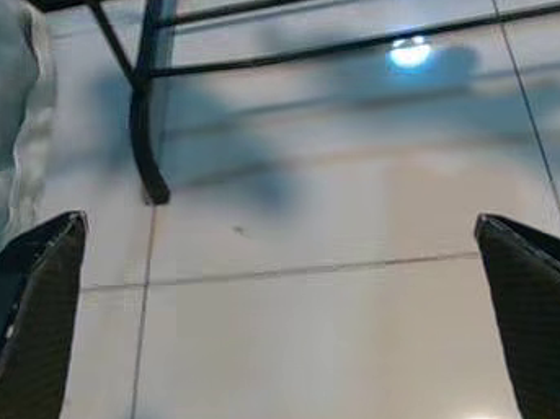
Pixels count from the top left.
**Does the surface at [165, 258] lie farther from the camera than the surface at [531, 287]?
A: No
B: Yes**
B

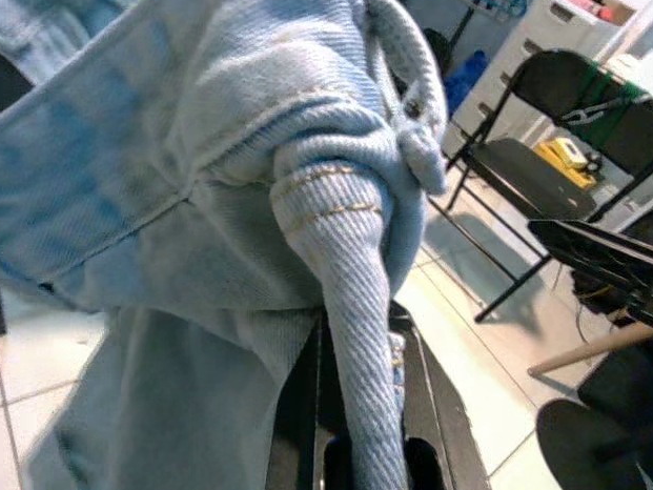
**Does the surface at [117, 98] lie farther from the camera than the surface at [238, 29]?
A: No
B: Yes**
B

